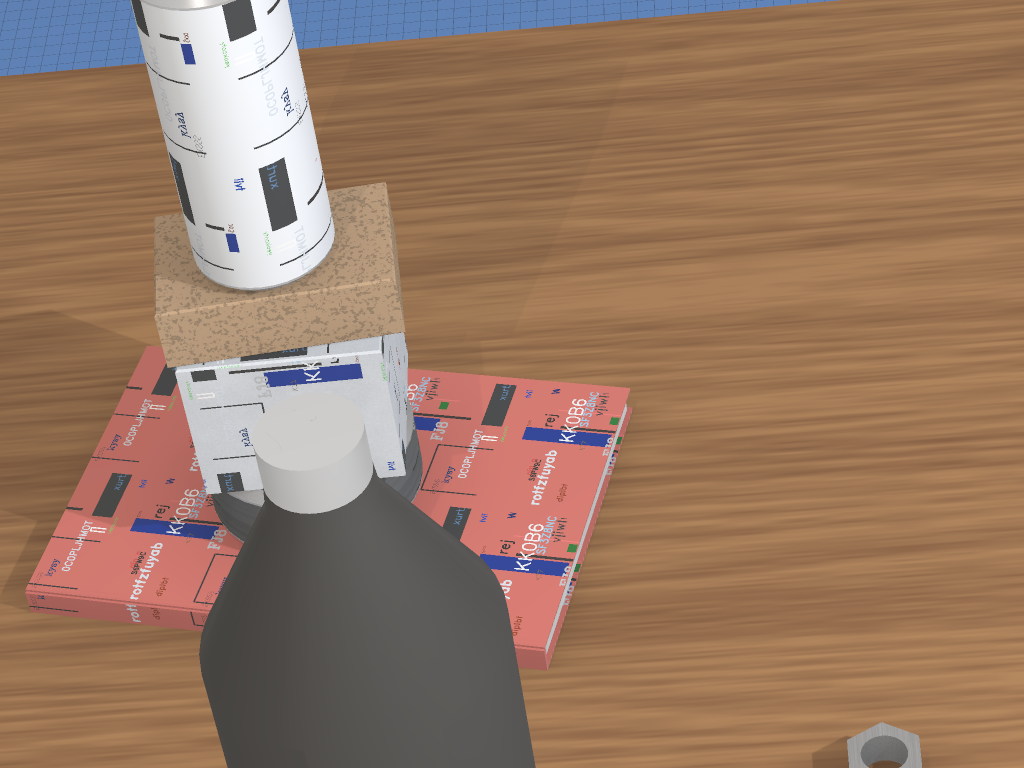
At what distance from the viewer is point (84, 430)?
128.7 centimetres

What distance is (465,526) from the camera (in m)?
1.201

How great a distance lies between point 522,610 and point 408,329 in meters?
0.189

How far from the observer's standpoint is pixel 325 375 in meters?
1.138

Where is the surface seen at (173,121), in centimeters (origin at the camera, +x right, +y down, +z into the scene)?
(-11.9, -9.2, 107.4)

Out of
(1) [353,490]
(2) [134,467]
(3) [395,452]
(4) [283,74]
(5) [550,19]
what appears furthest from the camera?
(5) [550,19]

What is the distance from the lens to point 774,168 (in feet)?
4.464

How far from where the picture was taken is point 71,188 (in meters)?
1.411

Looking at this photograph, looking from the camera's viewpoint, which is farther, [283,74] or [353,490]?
[283,74]

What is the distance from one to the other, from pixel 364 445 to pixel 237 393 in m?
0.343

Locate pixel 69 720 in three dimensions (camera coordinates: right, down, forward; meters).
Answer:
(-0.169, 0.128, 1.166)

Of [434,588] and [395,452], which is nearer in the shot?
[434,588]

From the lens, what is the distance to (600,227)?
1345mm

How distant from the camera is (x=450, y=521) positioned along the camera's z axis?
120.4cm

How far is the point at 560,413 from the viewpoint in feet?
4.075

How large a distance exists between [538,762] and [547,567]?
3.48 inches

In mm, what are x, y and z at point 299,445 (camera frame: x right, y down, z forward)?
(-56, 16, 804)

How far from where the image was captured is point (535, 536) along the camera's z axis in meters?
1.192

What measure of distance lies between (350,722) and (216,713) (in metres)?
0.047

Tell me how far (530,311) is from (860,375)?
0.486 ft

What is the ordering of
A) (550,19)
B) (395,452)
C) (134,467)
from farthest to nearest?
(550,19), (134,467), (395,452)

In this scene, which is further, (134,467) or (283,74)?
(134,467)

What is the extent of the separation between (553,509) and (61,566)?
196 millimetres
